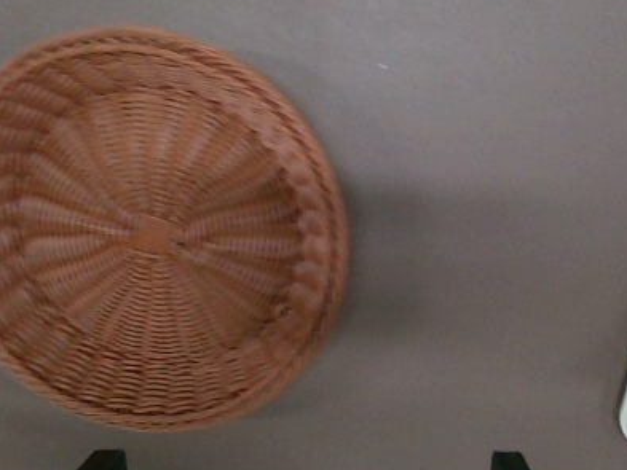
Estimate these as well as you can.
- please estimate depth for the reddish-brown wicker basket @ (141, 225)
Measure in centimetres.
- 48.7 cm
- Measure how far the point at (115, 152) and the point at (538, 313) are from each other. Measure in centimetres.
- 35.5 cm
- does the point at (538, 313) exceed 20 cm in distance from the camera
- Yes
- distance camera the point at (503, 164)
Measure in centimetres.
- 47.0 cm
- How far away does the point at (260, 435) sit from the point where this was shot, in centimetres?
- 53.8 cm
- Camera-to-point at (398, 285) range, in centimetres?
- 49.8 cm
